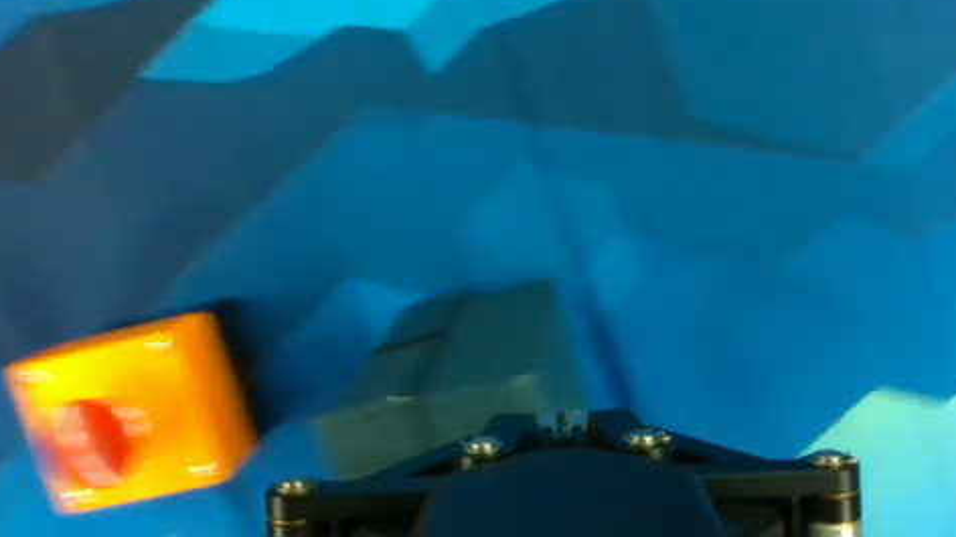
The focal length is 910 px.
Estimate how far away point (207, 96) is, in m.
0.454
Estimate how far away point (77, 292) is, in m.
0.476
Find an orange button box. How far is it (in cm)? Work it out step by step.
Location: (130, 404)
Edges: (110, 332), (155, 496)
Size in the image = √((155 - 110)² + (496 - 332)²) = 170 px
True size ≈ 7.7 cm
Depth = focal length × true size / size in the image = 910 × 7.7 / 170 = 41.2 cm
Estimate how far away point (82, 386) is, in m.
0.412
